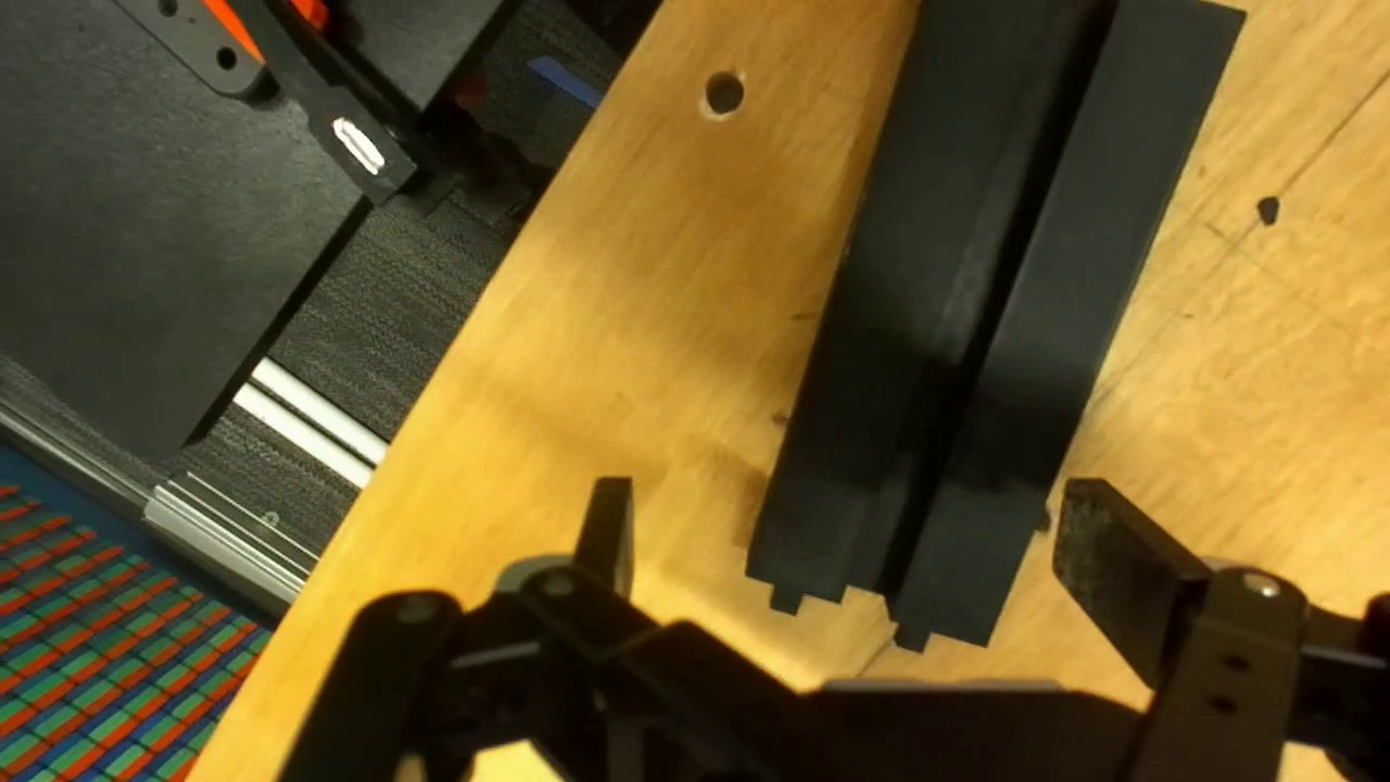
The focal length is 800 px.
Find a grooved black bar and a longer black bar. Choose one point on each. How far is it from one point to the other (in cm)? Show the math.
Grooved black bar: pixel (992, 47), depth ≈ 17.0 cm
Longer black bar: pixel (1170, 41), depth ≈ 16.6 cm
Difference in the image plane ≈ 3.5 cm
Depth difference = 17.0 − 16.6 = 0.4 cm
Total distance = √(difference in the image plane² + depth difference²) = √(3.5² + 0.4²) = 3.5 cm
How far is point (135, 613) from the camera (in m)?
1.013
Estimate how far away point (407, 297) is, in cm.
114.9
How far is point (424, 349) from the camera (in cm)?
116.6
